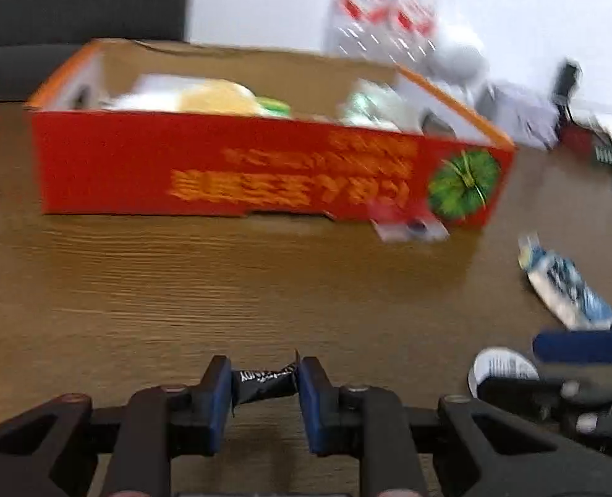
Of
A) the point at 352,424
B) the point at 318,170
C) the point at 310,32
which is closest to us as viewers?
the point at 352,424

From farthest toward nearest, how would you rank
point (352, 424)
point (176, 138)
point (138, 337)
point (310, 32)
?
point (310, 32), point (176, 138), point (138, 337), point (352, 424)

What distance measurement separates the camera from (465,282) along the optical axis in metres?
0.282

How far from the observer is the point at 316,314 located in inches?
9.17

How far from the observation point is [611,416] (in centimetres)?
11.9

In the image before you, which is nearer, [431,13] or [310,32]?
[431,13]

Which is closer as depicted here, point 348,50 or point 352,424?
point 352,424

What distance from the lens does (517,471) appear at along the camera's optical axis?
0.064 m

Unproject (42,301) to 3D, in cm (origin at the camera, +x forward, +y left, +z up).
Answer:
(20.1, 13.0, -2.6)

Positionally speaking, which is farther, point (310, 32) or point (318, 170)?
point (310, 32)

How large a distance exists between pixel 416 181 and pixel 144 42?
0.981 feet

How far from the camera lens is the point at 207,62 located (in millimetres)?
430

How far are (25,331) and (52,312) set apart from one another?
18mm

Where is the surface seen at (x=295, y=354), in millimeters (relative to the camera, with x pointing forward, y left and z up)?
(208, 5, -48)

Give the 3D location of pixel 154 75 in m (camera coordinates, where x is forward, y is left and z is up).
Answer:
(0.390, 0.137, 0.160)

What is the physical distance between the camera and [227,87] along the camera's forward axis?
1.063 feet

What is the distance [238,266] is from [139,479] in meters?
0.193

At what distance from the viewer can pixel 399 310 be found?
248mm

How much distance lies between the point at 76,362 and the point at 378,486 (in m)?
0.159

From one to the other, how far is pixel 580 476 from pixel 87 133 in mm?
262

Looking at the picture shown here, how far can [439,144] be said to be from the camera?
0.945 feet

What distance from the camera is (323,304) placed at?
241 millimetres
